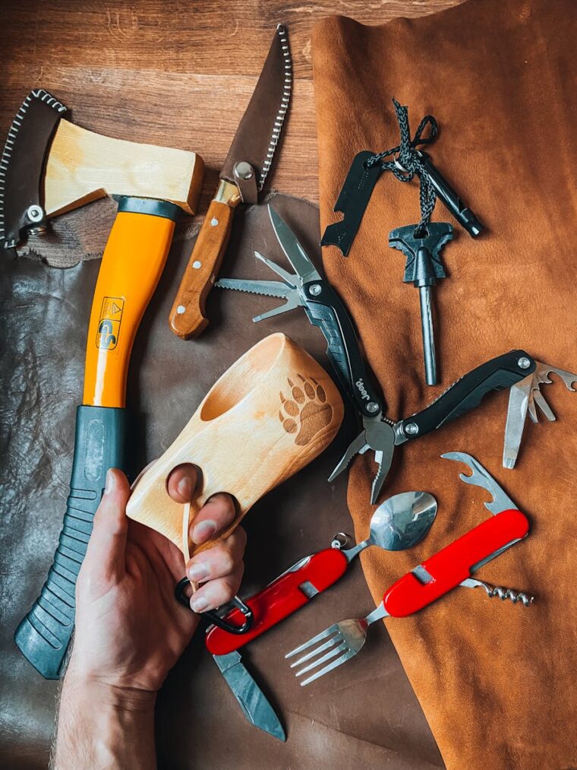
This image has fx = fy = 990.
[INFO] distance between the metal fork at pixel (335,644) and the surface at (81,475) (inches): 8.0
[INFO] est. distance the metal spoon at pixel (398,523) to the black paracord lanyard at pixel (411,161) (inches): 9.5
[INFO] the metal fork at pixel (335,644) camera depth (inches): 25.9
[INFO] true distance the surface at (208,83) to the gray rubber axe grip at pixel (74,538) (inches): 13.2
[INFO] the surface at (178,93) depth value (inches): 28.1
